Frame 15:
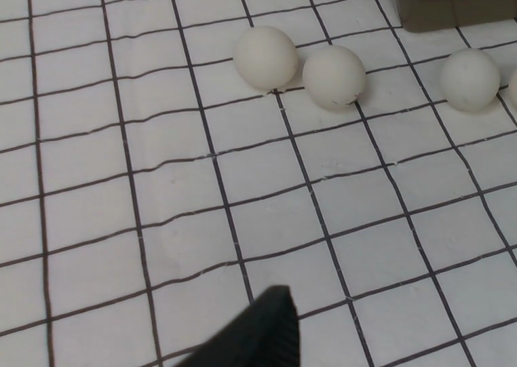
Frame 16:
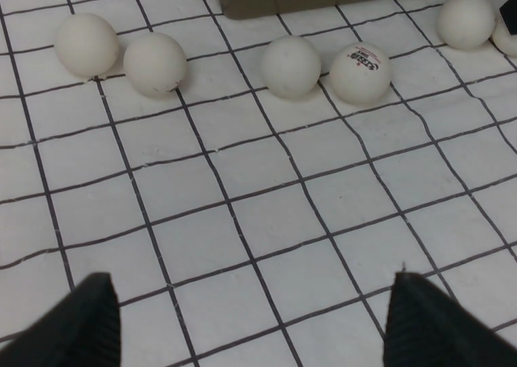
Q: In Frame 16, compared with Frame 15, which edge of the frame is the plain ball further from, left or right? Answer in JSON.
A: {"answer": "right"}
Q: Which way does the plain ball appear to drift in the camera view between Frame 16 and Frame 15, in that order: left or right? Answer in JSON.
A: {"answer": "right"}
